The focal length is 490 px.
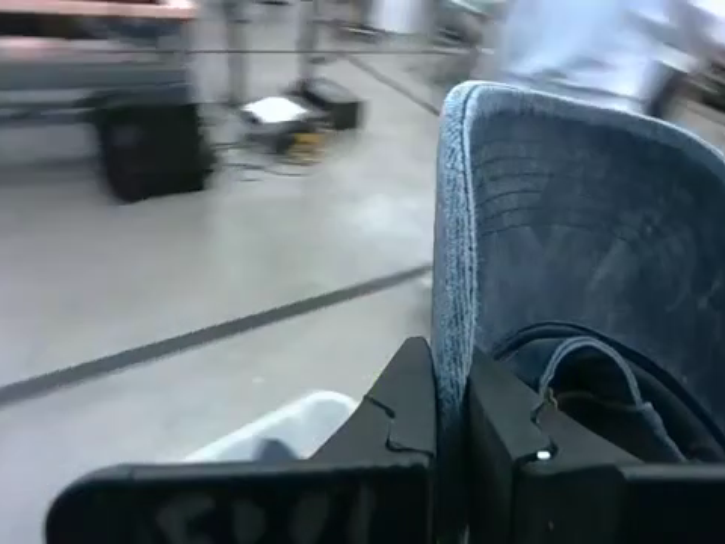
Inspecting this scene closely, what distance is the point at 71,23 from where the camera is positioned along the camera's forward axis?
2544 mm

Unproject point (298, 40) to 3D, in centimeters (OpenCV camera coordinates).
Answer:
(-55.0, -201.6, 430.9)

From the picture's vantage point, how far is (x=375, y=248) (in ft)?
8.119

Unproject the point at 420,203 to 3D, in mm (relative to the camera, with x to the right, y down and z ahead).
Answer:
(349, -407, 2890)

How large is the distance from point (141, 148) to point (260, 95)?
1299 mm

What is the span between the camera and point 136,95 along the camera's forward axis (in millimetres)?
2429

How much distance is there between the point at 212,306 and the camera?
2065 mm

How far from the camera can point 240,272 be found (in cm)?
224.9

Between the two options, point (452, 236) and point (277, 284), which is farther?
point (277, 284)

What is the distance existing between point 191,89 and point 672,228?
2.741 m

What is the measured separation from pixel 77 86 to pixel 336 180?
141.3 cm

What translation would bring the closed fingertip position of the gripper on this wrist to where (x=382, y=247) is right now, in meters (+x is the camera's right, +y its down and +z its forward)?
(0.089, -0.146, 2.384)

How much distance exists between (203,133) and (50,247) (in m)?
0.884

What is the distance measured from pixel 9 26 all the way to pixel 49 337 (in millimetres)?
1627

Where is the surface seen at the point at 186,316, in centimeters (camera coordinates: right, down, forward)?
(-69.8, 17.8, 201.0)

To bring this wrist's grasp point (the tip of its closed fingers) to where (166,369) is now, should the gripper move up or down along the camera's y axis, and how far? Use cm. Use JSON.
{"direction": "down", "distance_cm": 32.1}

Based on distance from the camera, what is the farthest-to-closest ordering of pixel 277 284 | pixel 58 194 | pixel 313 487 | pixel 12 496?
pixel 58 194
pixel 277 284
pixel 12 496
pixel 313 487

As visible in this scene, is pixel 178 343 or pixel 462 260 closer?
pixel 462 260

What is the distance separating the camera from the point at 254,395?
1695 mm

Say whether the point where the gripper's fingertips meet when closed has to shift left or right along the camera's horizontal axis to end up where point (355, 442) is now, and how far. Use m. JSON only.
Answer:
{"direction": "left", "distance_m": 0.020}

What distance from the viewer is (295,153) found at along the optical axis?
10.536ft

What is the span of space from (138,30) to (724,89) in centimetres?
514.4

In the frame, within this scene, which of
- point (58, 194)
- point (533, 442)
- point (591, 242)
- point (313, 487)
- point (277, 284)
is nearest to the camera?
point (313, 487)

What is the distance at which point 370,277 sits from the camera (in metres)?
2.285

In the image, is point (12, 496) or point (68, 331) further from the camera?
point (68, 331)

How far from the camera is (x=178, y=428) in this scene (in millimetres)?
1579

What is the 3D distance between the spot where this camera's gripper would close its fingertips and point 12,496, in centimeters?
169.7
